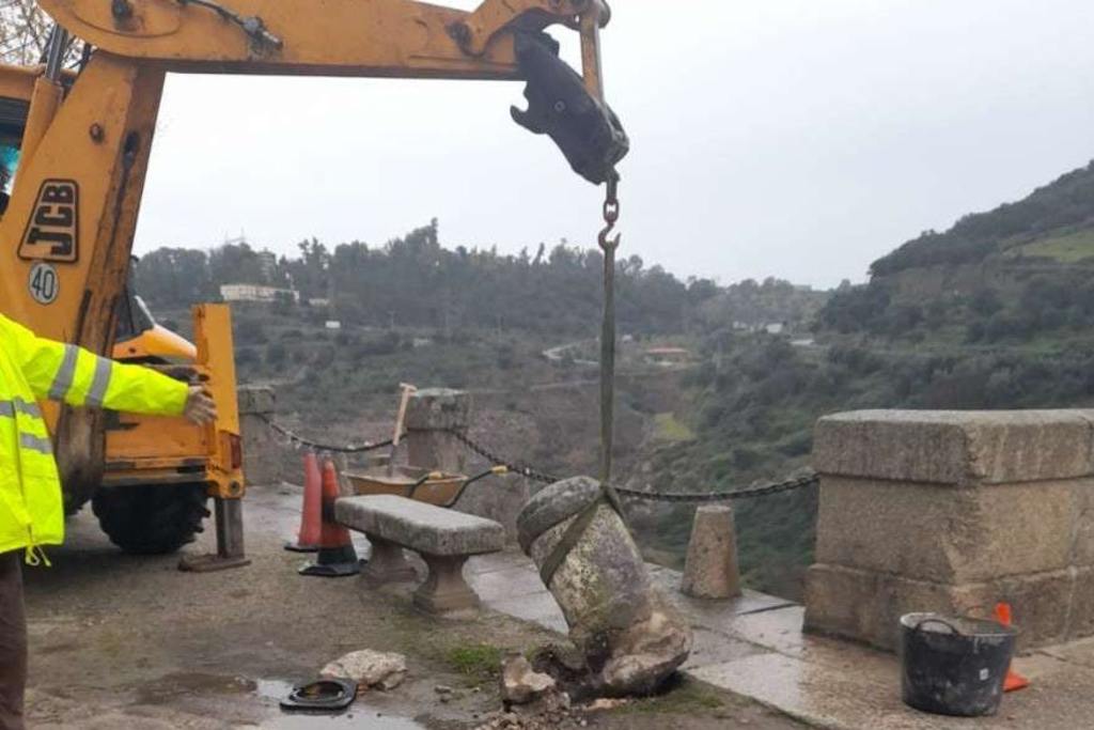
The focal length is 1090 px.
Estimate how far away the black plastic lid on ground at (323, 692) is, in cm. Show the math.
Edge pixels: (281, 700), (355, 700)
Actual size ≈ 33.9 cm
Size in the image = 355 − 281 = 74 px
Distance = focal length × actual size ÷ size in the image = 1090 × 33.9 ÷ 74 = 499.3 cm
